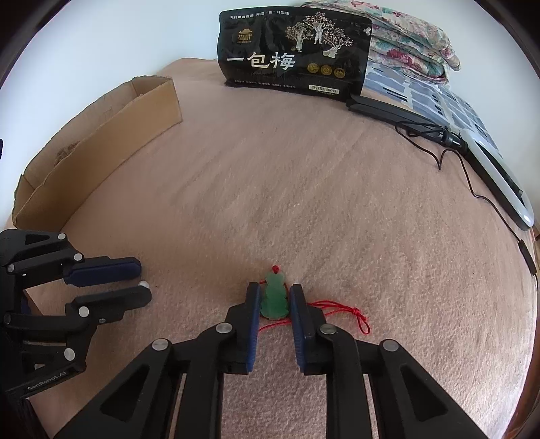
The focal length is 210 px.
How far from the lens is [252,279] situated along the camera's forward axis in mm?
128

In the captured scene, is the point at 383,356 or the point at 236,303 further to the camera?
the point at 236,303

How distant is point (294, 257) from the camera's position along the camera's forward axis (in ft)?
0.44

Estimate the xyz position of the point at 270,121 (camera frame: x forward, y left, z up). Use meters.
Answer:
(0.219, 0.001, 0.133)

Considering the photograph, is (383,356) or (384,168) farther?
(384,168)

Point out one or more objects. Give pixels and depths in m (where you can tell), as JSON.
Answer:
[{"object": "corded light bar", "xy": [499, 176]}, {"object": "open cardboard box", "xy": [101, 135]}, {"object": "green jade pendant", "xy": [274, 299], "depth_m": 0.118}, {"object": "pearl", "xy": [144, 284], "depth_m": 0.115}, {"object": "pink blanket", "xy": [303, 202], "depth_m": 0.158}, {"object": "black snack bag", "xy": [293, 50]}]

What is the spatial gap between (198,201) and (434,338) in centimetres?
21.1

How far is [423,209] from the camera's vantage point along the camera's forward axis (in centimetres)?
15.8

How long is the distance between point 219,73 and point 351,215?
1.349 feet

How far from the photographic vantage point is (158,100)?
6.94 inches

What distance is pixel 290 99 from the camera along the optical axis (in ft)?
0.84

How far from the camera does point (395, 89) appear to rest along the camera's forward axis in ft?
1.25

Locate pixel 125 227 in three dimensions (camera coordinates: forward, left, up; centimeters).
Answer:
(14.7, 12.5, 0.6)

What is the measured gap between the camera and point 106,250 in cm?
13.6

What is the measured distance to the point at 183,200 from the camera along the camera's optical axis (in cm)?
15.9

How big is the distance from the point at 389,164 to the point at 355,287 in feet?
0.47

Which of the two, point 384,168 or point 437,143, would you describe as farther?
point 437,143

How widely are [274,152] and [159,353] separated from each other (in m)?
0.18
